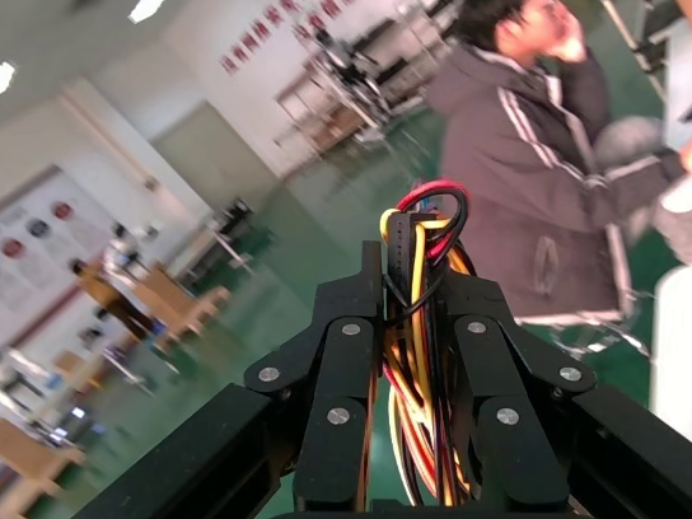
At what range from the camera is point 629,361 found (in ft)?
5.127

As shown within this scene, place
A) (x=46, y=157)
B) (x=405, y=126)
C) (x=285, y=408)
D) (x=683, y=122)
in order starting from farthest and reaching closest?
(x=46, y=157), (x=405, y=126), (x=683, y=122), (x=285, y=408)

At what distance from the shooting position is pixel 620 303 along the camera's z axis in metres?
1.378

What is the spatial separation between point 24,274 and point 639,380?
25.292 feet

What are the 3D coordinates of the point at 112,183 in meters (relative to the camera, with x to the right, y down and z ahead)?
(-3.379, -1.103, 8.182)

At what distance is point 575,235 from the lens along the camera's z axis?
136.2 cm

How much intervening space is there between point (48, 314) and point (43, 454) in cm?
215.0

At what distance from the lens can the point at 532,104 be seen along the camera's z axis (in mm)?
1262

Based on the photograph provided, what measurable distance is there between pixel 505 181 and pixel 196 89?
26.578 ft

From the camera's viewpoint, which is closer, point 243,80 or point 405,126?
point 405,126

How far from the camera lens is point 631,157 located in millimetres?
1262

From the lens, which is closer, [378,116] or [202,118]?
[378,116]

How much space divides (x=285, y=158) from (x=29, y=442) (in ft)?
16.610

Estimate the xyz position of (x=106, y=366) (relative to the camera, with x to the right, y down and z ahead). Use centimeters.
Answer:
(-295.1, 132.8, 697.1)

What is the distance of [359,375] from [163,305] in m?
7.044

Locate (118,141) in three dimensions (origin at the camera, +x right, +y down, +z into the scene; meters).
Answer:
(-3.254, -1.696, 8.089)

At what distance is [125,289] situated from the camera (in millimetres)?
7192

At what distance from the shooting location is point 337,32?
23.021 ft

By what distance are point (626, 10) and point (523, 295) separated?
1446mm

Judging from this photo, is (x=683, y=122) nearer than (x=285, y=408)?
No

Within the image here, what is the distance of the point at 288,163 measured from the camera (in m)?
8.737

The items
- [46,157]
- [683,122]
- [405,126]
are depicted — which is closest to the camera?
[683,122]

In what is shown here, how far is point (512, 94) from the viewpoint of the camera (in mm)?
1258
